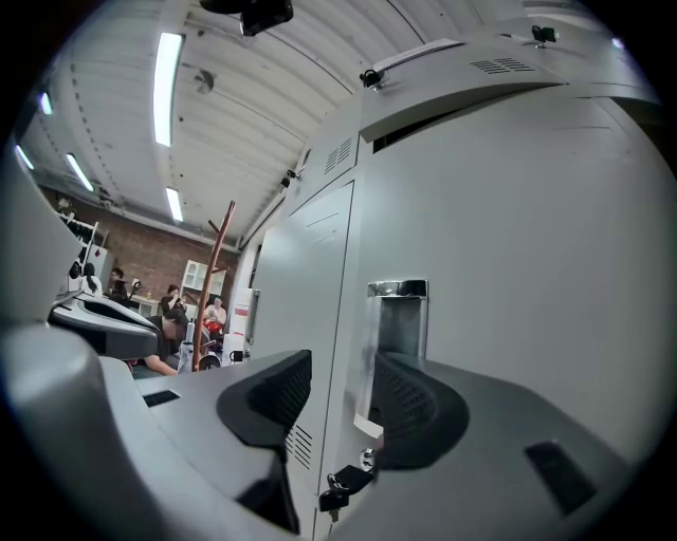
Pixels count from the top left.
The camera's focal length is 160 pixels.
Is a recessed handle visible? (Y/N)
Y
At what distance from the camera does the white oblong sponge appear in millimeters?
can't see any white oblong sponge
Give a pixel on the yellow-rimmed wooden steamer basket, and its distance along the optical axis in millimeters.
not found
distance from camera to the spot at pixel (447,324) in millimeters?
80
